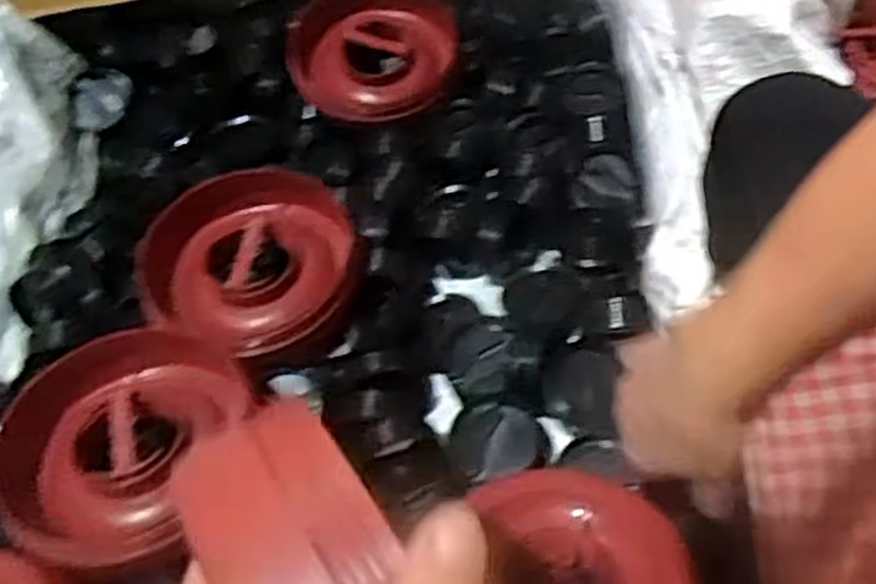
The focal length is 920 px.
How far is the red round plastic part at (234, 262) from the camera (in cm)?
73.5
